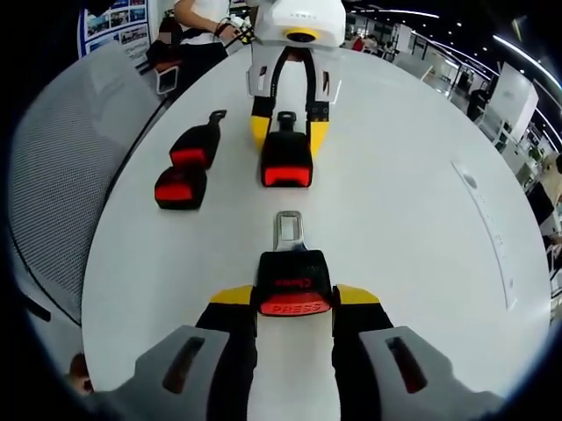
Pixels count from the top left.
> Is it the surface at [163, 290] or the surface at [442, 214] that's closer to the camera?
The surface at [163, 290].
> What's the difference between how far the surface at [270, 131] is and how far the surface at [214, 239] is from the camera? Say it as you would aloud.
Ten centimetres.
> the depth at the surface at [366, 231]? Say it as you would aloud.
Seventeen centimetres.
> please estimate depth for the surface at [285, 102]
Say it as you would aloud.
Thirty-one centimetres.
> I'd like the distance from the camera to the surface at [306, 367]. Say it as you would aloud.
Ten centimetres.
